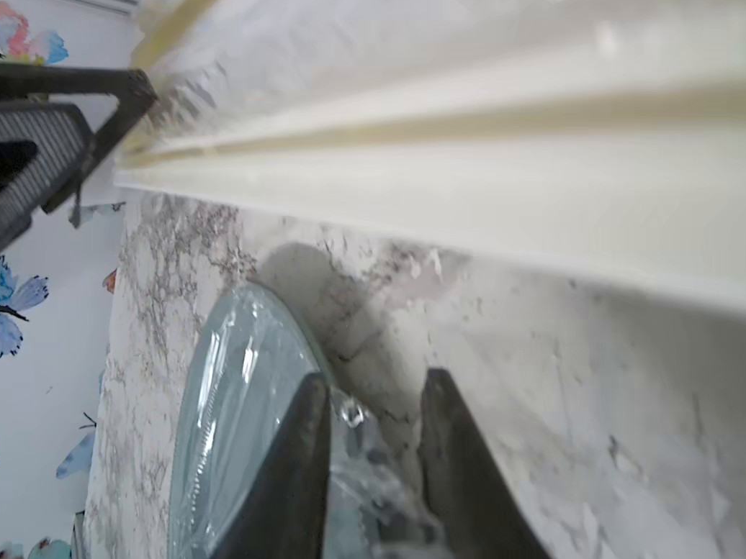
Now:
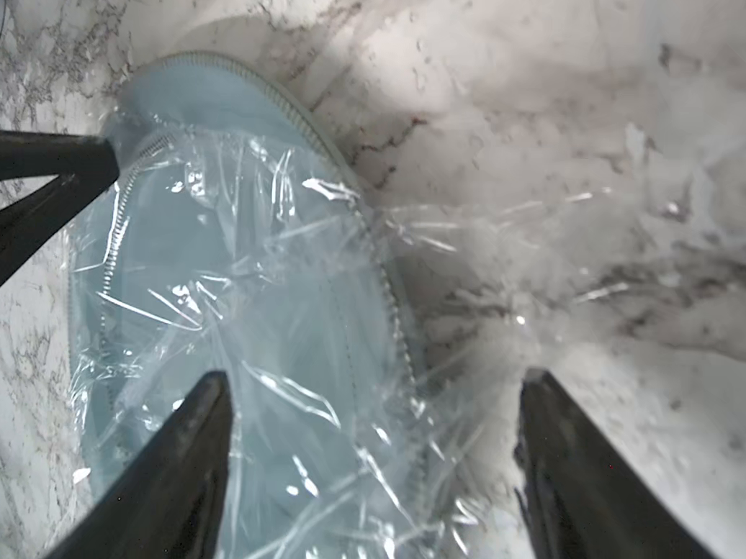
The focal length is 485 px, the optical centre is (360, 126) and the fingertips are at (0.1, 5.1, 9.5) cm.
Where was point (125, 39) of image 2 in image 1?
[239, 228]
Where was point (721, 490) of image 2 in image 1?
out of view
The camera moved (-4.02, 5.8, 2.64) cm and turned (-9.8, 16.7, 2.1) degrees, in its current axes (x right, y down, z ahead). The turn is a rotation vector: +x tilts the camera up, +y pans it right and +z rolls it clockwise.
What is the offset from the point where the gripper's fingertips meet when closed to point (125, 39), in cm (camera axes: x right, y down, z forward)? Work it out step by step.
Match in image 1: (239, 228)
Lens distortion: small, but non-square pixels can throw off triangulation
Depth ≈ 26.1 cm
Right of the camera ≈ -12.7 cm
Down from the camera ≈ -4.4 cm
From the fingertips = (right, down, depth) - fingertips = (-12.7, -4.4, 26.1) - (0.1, 5.1, 9.5) = (-12.8, -9.5, 16.6) cm
Between the fingers? no
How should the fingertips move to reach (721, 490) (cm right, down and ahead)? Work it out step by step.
Match in image 1: out of view, so can't triangulate
Depth ≈ 9.4 cm
Right of the camera ≈ 7.0 cm
Down from the camera ≈ 6.6 cm
From the fingertips = (right, down, depth) - fingertips = (7.0, 6.6, 9.4) - (0.1, 5.1, 9.5) = (6.9, 1.5, -0.1) cm
Between the fingers? no
